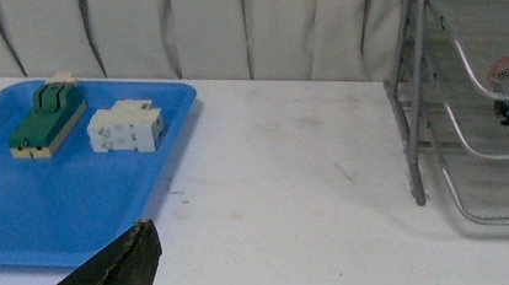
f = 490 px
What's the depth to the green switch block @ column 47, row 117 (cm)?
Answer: I'd say 59.0cm.
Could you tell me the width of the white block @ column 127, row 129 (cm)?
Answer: Probably around 8.5cm.
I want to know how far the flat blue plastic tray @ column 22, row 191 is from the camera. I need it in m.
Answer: Estimated at 0.516m.
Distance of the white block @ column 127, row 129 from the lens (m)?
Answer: It's roughly 0.565m from the lens.
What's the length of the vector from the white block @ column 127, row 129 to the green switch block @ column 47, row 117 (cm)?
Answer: Somewhere around 11.0cm.
